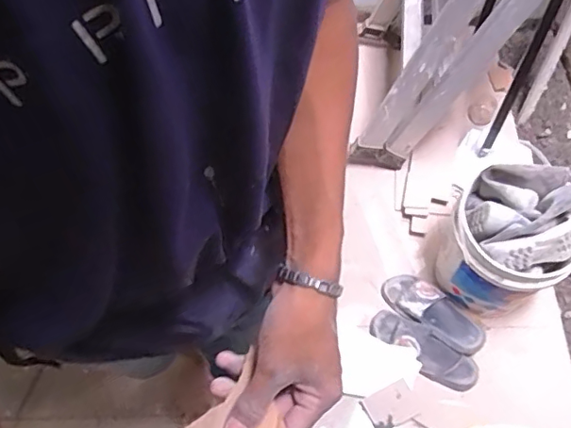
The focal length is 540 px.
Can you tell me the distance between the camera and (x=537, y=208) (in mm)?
1189

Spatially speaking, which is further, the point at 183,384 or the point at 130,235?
the point at 183,384

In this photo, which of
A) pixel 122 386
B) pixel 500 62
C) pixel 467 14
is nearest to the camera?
pixel 467 14

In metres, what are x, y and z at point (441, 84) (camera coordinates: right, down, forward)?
(0.389, -0.324, 1.333)

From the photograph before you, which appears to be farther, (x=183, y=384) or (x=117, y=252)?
(x=183, y=384)

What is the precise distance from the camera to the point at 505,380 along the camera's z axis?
133.7cm

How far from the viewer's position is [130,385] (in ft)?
4.31

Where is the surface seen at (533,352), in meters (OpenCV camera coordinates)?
(0.644, 0.359, 1.372)

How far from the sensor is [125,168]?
0.28m

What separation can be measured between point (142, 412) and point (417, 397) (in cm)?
65.7

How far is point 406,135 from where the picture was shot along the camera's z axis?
1.57 meters

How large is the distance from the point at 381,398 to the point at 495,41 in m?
0.89

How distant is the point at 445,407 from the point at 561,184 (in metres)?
0.60

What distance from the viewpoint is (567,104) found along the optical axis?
1717 millimetres

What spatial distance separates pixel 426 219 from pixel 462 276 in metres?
0.29

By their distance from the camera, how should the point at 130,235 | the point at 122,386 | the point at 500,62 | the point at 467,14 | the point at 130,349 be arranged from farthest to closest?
1. the point at 500,62
2. the point at 122,386
3. the point at 467,14
4. the point at 130,349
5. the point at 130,235

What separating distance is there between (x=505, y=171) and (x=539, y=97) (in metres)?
0.69

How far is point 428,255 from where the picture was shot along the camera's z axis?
5.018ft

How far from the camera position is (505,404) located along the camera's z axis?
1309 millimetres

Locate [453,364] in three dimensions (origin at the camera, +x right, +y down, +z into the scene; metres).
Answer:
(0.425, 0.381, 1.347)

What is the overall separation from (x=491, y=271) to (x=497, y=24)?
22.00 inches

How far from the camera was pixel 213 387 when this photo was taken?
1.369 feet

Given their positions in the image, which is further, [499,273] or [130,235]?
[499,273]
